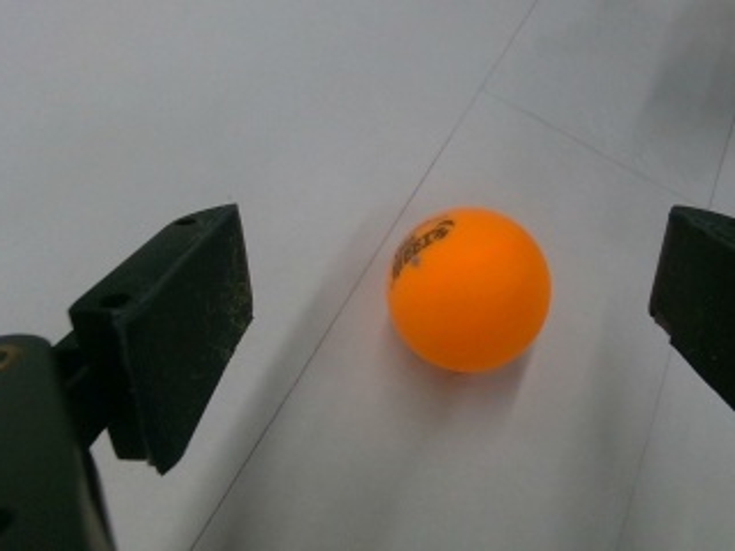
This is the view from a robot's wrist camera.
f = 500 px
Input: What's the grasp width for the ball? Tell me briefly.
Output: The real width of the ball is roughly 1.5 in.
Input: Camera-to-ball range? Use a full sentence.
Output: The estimated depth of the ball from the camera is 4.2 in.
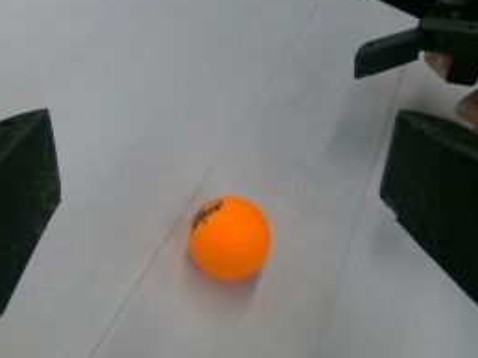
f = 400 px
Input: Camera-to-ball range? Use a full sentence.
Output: The estimated depth of the ball from the camera is 7.0 in.
